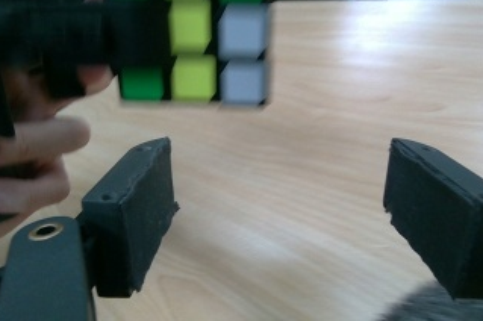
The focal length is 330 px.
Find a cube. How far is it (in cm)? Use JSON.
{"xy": [193, 32], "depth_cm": 11.6}
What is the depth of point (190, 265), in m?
0.201
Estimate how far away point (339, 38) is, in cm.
40.7
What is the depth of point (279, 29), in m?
0.481
